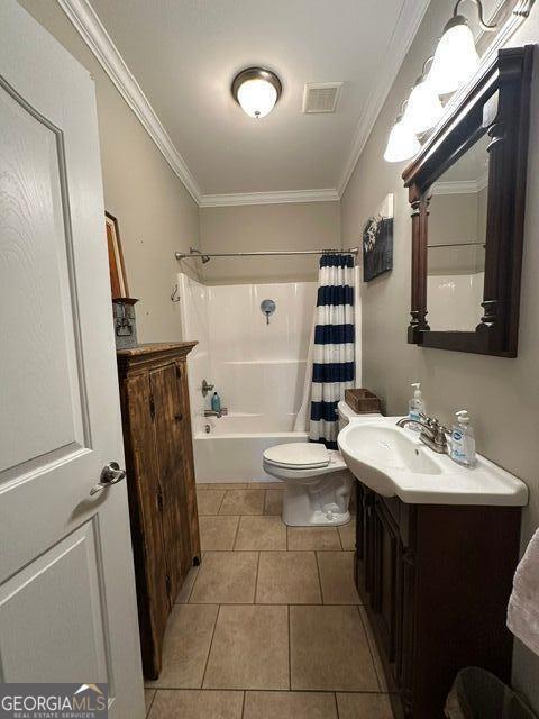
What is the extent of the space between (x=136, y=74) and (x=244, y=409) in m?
2.64

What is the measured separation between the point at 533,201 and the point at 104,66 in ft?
5.92

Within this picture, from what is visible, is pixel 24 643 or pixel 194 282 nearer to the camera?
pixel 24 643

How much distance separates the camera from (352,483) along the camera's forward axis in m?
2.06

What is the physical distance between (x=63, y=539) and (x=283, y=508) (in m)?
1.58

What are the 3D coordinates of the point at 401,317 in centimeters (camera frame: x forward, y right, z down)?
(151, 68, -22)

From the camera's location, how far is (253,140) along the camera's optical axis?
6.66 ft

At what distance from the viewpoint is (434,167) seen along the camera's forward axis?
110 centimetres

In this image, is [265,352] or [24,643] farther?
[265,352]

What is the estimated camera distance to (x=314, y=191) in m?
2.80

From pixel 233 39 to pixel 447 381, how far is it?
1.75 m

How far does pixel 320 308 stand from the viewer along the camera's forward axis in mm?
2348

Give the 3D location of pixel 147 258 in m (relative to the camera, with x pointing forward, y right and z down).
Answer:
(1.78, -0.74, -0.61)

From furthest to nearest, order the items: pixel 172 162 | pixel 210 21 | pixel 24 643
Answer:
pixel 172 162 → pixel 210 21 → pixel 24 643

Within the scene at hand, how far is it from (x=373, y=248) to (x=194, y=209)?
5.93ft

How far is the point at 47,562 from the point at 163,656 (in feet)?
3.10

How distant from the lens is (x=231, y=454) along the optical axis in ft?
8.30

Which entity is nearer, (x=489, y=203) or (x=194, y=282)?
(x=489, y=203)

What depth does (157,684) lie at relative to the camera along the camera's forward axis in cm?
112

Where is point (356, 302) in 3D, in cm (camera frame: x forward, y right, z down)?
(232, 69, -45)

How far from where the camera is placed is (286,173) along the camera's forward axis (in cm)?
249

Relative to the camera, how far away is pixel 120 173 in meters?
1.48

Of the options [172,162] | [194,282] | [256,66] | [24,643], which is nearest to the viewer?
[24,643]
